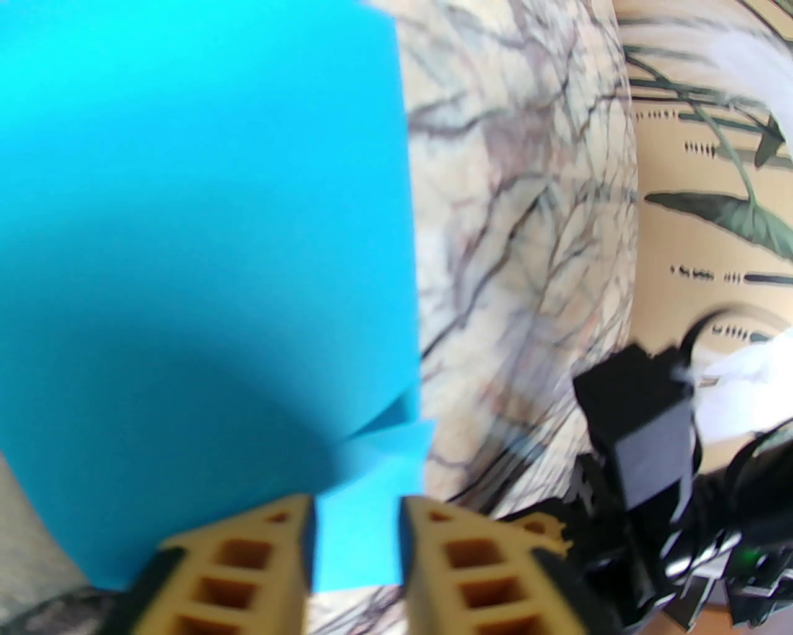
The blue paper at <207, 272> lies roughly 6.1 centimetres from the fingertips.
